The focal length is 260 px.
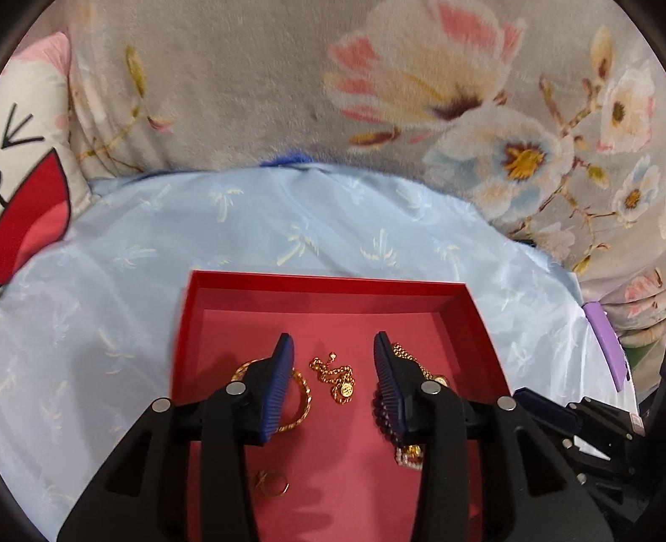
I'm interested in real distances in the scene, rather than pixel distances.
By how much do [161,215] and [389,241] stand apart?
251mm

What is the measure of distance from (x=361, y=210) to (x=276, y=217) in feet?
0.309

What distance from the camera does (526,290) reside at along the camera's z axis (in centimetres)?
29.1

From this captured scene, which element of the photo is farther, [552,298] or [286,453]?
[552,298]

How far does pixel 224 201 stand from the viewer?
0.856 feet

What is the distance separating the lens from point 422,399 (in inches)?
2.81

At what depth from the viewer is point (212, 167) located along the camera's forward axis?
0.288m

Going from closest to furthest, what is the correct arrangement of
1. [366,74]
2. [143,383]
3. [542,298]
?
[143,383]
[366,74]
[542,298]

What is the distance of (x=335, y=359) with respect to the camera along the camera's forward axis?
0.203m

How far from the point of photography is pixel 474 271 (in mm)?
281

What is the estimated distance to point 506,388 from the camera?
164 millimetres

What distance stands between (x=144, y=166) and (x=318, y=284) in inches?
12.02

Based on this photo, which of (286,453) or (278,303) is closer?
(286,453)

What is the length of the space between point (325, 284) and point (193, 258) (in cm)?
12.9

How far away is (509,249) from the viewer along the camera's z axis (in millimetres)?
321

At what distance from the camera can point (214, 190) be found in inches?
10.44

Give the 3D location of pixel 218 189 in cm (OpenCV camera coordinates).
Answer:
(-13.1, -9.4, 26.7)

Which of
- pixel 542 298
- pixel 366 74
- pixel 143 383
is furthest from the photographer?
pixel 542 298

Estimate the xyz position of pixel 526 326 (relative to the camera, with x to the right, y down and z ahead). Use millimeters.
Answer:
(255, 73, 267)

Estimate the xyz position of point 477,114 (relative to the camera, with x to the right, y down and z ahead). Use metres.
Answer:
(0.159, -0.171, 0.214)

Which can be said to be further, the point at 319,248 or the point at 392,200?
the point at 392,200

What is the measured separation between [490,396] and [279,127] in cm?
34.7

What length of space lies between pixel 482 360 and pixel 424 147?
0.238 m
